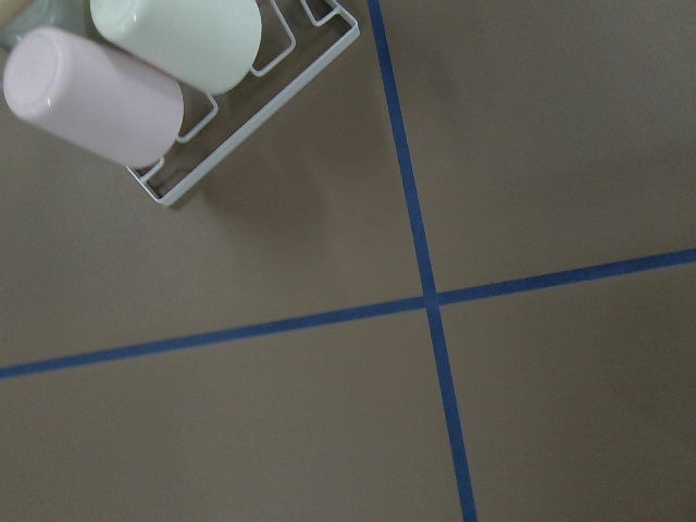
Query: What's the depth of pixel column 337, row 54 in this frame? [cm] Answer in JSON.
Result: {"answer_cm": 43.0}
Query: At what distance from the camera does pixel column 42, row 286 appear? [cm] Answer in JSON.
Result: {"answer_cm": 44.4}
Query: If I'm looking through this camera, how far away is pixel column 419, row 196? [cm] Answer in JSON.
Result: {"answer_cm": 40.0}
